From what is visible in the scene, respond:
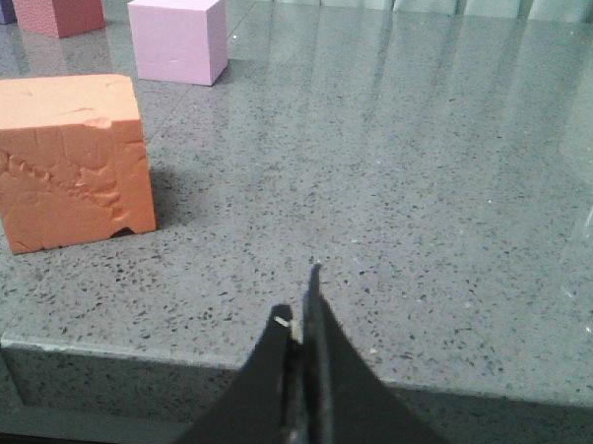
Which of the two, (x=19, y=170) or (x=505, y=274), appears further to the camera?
(x=505, y=274)

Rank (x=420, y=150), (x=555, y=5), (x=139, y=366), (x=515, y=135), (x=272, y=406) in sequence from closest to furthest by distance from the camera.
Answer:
(x=272, y=406) < (x=139, y=366) < (x=420, y=150) < (x=515, y=135) < (x=555, y=5)

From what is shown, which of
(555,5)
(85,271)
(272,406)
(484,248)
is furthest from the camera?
(555,5)

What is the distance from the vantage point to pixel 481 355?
0.605 ft

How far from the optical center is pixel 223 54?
424 mm

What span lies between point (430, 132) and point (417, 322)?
7.53 inches

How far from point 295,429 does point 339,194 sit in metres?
0.190

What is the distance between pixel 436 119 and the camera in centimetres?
36.8

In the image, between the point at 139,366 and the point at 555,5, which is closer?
the point at 139,366

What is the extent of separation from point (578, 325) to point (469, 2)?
59.7 centimetres

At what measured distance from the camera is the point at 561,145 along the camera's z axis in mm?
341

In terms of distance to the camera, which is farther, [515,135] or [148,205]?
[515,135]

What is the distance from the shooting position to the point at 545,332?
0.196 metres

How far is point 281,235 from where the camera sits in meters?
0.238

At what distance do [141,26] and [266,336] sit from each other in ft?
1.157

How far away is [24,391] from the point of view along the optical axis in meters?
0.187

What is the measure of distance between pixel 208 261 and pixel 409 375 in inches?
3.87

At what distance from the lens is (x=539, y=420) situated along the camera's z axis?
0.175 m

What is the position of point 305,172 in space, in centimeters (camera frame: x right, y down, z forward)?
(0.6, -3.0, 29.1)

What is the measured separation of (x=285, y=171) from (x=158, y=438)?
0.519 feet

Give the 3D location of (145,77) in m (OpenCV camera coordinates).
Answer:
(-0.127, -0.121, 0.404)

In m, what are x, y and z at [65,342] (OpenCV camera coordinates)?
(-0.084, 0.044, 0.179)

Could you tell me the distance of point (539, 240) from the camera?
0.247m
